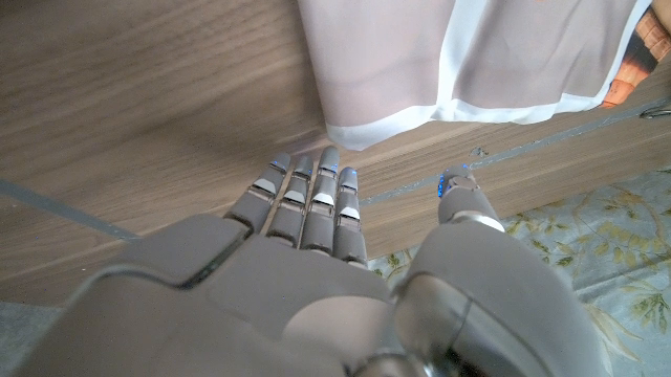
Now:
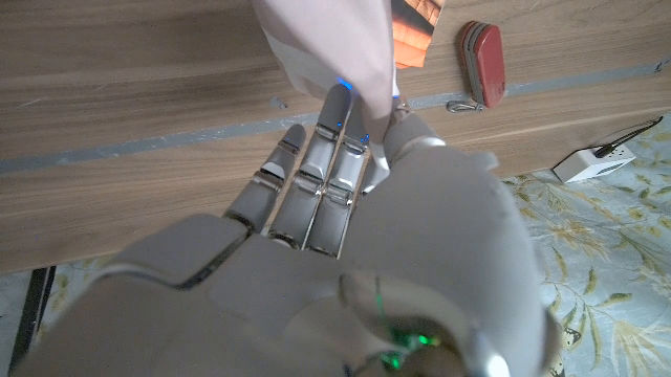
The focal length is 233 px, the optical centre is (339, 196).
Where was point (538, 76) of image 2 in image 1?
out of view
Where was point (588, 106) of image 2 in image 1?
out of view
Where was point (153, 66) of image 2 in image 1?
[397, 148]
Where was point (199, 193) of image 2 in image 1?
[369, 234]
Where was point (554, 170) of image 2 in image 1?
out of view
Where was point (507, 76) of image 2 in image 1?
out of view
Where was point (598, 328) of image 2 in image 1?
out of view
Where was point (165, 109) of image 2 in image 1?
[385, 177]
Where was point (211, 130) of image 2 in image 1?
[409, 184]
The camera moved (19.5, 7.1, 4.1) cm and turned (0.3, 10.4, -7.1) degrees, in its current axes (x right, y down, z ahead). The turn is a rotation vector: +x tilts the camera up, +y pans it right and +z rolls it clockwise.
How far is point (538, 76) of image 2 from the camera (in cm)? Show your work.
Same point in image 1: out of view, so can't triangulate
Depth ≈ 34.1 cm
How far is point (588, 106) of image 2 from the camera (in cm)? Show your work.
Same point in image 1: out of view, so can't triangulate
Depth ≈ 42.9 cm
